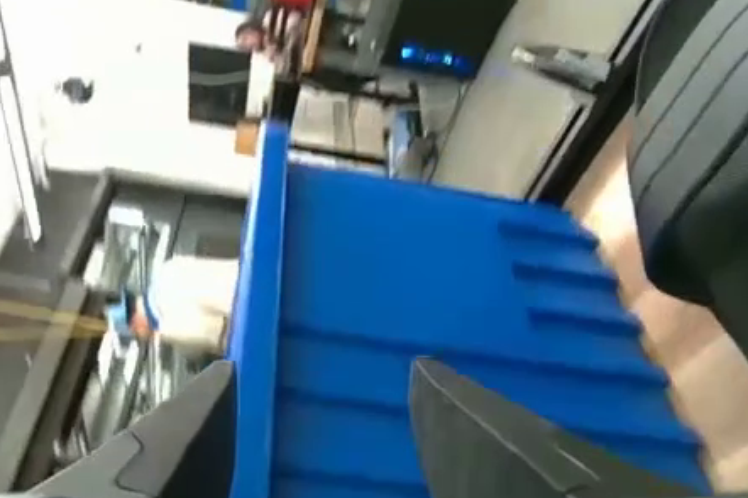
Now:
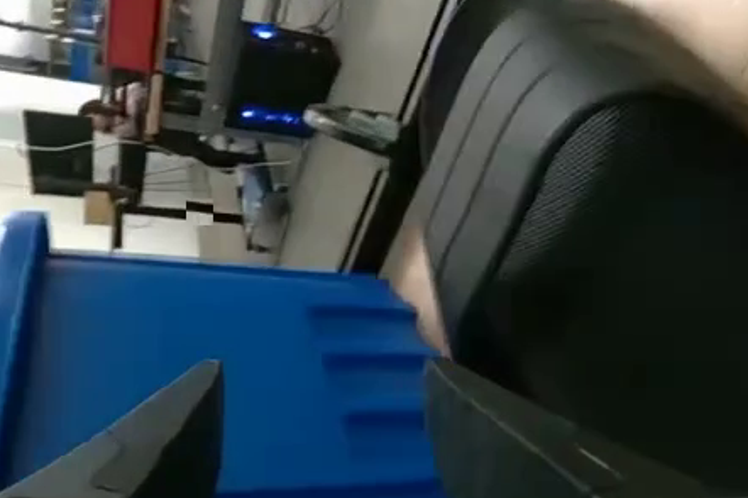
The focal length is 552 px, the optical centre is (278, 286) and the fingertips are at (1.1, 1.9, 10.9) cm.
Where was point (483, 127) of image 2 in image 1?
[717, 61]
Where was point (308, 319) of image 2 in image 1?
[500, 235]
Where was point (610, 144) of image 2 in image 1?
out of view
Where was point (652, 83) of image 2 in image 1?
out of view
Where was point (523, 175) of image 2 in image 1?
out of view
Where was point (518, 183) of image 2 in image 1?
[741, 114]
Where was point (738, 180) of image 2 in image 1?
out of view
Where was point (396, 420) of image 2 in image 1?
[574, 325]
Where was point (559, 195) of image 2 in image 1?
out of view
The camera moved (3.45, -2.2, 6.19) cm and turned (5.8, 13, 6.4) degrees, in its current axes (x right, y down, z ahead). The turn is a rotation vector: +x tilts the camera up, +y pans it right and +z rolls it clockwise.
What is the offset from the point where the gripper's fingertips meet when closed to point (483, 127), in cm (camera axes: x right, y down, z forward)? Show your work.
Same point in image 1: (717, 61)
Lens distortion: small, but the shift is too small to rely on once the turn is undone
Estimated depth ≈ 15.5 cm
Right of the camera = (x - centre x) · depth / focal length = (483 - 278) · 15.5 / 552 = 5.8 cm
Down from the camera = (y - centre y) · depth / focal length = (127 - 286) · 15.5 / 552 = -4.5 cm
From the fingertips = (right, down, depth) - fingertips = (5.8, -4.5, 15.5) - (1.1, 1.9, 10.9) = (4.7, -6.4, 4.6) cm
Between the fingers? no
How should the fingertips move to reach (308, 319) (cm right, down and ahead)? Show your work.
Same point in image 1: (500, 235)
Lens distortion: small
With the camera's turn undone = (500, 235) rotated by (-5.8, -13, -6.4) degrees = (360, 276)
Parallax in x = 360 - 308 = 52 px
Pixels from centre = 360 - 278 = 82 px
Depth = (focal length · move right - pixels from centre · move ahead) / parallax = (552 · 3.45 - 82 · 6.19) / 52 = (1904.4 - 507.58) / 52 = 1396.82 / 52 = 26.9 cm
Right of the camera = (x - centre x) · depth / focal length = (308 - 278) · 26.9 / 552 = 1.5 cm
Down from the camera = (y - centre y) · depth / focal length = (319 - 286) · 26.9 / 552 = 1.6 cm
From the fingertips = (right, down, depth) - fingertips = (1.5, 1.6, 26.9) - (1.1, 1.9, 10.9) = (0.4, -0.3, 16.0) cm
Between the fingers? no
